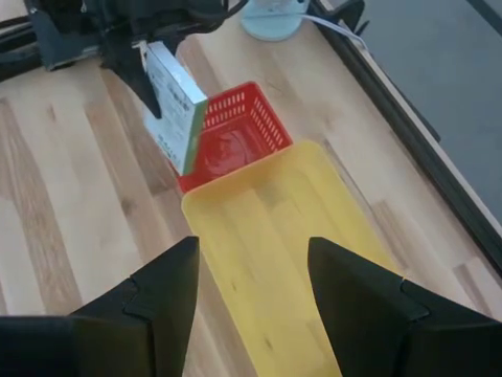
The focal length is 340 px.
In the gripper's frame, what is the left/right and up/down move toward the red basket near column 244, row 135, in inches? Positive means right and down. (0.8, 1.7)
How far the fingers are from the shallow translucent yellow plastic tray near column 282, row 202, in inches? 14.1
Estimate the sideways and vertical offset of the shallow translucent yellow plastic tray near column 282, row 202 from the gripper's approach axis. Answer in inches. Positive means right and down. (2.8, 4.8)
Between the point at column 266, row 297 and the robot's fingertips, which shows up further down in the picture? the point at column 266, row 297
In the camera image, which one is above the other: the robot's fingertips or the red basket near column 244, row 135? the red basket near column 244, row 135
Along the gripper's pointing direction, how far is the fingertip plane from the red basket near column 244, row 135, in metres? 0.399
